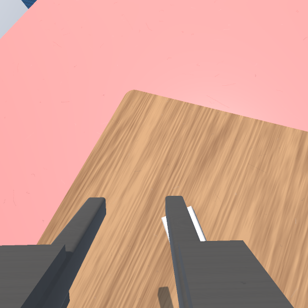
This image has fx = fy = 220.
Q1. What distance is there between the spot at pixel x=277, y=121 and the spot at pixel x=66, y=131? Answer in metres.
A1. 0.300 m

Q2. How far from the camera would you say the spot at pixel x=277, y=121 is? Answer in metres.
A2. 0.267 m

Q3. Assess if the spot at pixel x=54, y=139 is at a larger distance from the camera than the spot at pixel x=131, y=159. Return a boolean.
A3. True

Q4. please estimate depth for the spot at pixel x=306, y=192
Answer in metres.
A4. 0.229 m

Q5. Judge whether the spot at pixel x=99, y=87 lies more than 0.3 m away from the camera. Return a boolean.
A5. True

